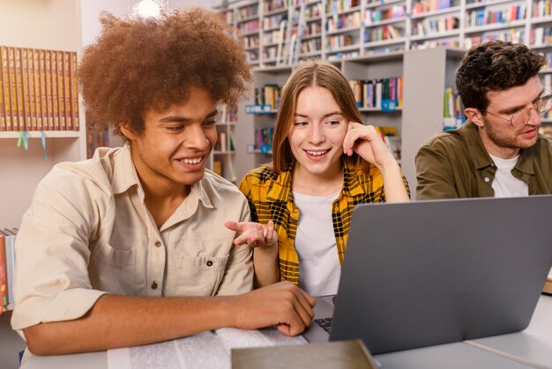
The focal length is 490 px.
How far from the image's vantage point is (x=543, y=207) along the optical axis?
76 cm

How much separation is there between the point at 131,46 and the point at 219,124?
5.17 meters

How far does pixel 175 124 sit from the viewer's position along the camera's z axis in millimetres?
1113

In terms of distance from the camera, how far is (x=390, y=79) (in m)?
3.92

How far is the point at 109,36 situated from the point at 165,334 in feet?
2.44

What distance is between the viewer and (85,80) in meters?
1.24

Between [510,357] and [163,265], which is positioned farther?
[163,265]

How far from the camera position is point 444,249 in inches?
28.1

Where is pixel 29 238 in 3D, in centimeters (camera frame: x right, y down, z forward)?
(-46, 10, 92)

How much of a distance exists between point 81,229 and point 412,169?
2.90 meters

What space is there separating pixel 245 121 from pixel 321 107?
340 cm

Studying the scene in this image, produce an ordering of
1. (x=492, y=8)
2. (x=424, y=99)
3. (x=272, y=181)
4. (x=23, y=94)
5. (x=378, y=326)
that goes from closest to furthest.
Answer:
(x=378, y=326), (x=272, y=181), (x=23, y=94), (x=424, y=99), (x=492, y=8)

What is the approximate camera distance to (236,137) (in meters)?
4.99

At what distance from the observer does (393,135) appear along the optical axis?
3.95 metres

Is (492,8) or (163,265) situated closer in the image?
(163,265)

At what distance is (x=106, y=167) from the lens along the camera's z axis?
1176 millimetres

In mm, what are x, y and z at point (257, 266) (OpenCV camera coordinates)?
(-50, 214, 1280)

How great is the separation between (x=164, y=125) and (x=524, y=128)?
133cm

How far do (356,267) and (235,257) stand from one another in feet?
2.01

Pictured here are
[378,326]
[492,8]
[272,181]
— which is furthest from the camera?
[492,8]

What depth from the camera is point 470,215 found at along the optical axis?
2.31ft

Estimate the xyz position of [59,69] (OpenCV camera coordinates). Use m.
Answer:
(-0.93, -0.50, 2.10)

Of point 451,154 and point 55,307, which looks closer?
point 55,307
